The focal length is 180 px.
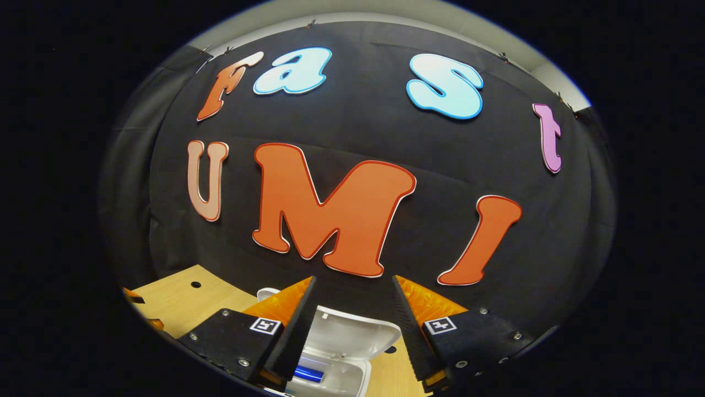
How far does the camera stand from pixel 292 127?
34.0cm

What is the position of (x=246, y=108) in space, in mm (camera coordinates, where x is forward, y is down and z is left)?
(347, -295, 291)

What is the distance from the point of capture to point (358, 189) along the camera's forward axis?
1.127 feet

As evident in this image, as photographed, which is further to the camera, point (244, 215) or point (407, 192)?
point (244, 215)

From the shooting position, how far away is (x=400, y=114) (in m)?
0.305

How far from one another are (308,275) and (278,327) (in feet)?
1.358

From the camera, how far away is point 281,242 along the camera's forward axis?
412 millimetres

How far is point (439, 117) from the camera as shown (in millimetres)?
293

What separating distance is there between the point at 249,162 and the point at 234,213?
17.7 cm

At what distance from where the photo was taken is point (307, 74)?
1.025ft

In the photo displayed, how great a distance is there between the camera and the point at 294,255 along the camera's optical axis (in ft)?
1.378

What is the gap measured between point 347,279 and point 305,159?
0.342m

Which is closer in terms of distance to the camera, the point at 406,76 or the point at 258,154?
the point at 406,76

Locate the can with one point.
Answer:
(309, 374)

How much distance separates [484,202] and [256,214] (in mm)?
543

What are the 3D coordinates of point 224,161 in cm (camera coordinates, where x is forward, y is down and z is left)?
(38.4, -13.4, 36.1)

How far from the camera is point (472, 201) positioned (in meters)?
0.318
